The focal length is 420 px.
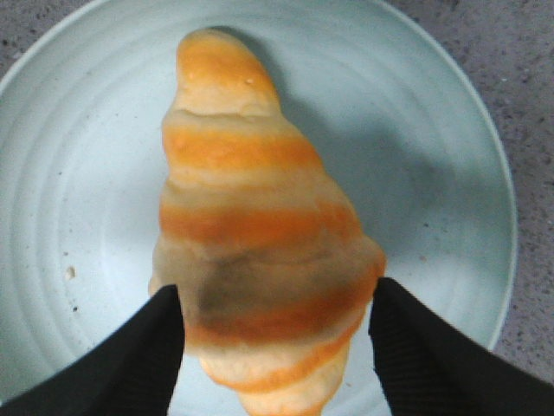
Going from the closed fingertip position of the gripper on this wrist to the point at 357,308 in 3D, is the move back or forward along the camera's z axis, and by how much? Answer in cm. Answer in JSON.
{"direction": "forward", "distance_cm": 2.1}

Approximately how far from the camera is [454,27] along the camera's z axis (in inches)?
7.46

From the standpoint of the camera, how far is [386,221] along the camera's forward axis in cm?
19.0

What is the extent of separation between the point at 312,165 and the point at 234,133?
29 millimetres

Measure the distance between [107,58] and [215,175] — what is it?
0.06m

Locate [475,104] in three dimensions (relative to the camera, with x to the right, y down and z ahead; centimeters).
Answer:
(7.5, -3.6, 16.5)

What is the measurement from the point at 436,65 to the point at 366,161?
4.7cm

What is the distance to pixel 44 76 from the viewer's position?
0.474 feet

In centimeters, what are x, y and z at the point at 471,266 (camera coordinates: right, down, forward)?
(8.2, 2.9, 18.3)

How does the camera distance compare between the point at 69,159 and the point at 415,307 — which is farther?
the point at 69,159

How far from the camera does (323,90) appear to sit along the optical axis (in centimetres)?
17.7

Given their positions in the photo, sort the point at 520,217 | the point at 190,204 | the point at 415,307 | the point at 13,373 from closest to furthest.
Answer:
the point at 415,307
the point at 190,204
the point at 13,373
the point at 520,217

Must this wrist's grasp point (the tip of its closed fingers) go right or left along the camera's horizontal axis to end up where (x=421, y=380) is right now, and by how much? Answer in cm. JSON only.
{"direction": "right", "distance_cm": 2.7}

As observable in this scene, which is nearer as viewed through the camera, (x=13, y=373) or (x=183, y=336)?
(x=183, y=336)

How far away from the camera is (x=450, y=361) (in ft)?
0.24

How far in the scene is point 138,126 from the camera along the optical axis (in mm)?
167

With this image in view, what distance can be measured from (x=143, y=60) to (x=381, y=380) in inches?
5.33

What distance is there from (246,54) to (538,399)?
12.7 centimetres

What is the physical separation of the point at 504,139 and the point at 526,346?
105mm

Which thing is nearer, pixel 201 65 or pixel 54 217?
pixel 201 65

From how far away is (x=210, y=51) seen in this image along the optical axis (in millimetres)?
144

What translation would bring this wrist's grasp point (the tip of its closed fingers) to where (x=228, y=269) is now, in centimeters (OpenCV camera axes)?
(-1.7, -1.0, 1.3)

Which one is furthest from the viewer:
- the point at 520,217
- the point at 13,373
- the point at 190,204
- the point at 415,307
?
the point at 520,217

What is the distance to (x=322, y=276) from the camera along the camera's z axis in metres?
0.13

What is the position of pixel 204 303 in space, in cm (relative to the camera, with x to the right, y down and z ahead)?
(-2.3, 3.2, 12.9)

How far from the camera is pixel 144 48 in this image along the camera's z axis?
15.8 centimetres

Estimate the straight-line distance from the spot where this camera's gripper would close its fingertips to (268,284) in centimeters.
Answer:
1.4
